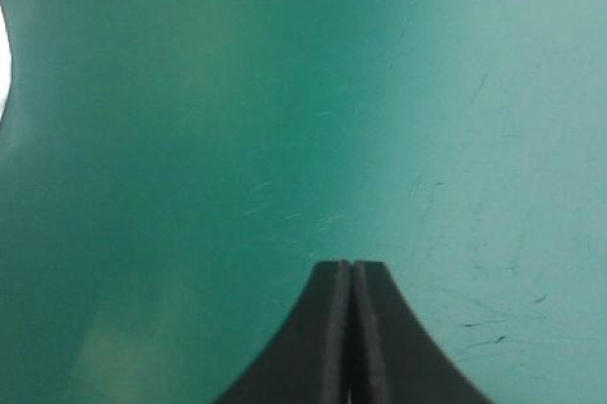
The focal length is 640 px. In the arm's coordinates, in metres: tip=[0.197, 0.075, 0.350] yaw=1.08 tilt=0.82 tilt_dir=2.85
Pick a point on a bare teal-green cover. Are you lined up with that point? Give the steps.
Bare teal-green cover: at (513, 53)
Going straight down, the gripper lands at: (437, 396)
Offset right in the picture ≈ 0.062 m
Offset up in the picture ≈ 0.220 m
Picture right, in the arm's axes = (cos(yaw), sin(yaw)) = (cos(1.08), sin(1.08)) = (0.471, 0.882)
Picture up, in the arm's axes = (-sin(yaw), cos(yaw)) = (-0.882, 0.471)
Move = offset right * picture right + offset up * picture up = 0.062 * (0.471, 0.882) + 0.220 * (-0.882, 0.471) = (-0.165, 0.158) m
Goal = tip + move = (0.197, 0.075) + (-0.165, 0.158) = (0.032, 0.233) m
Length of the move = sqrt((-0.165)^2 + 0.158^2) = 0.228 m
Lined up (within 0.02 m)? 0.228 >= 0.02, so no
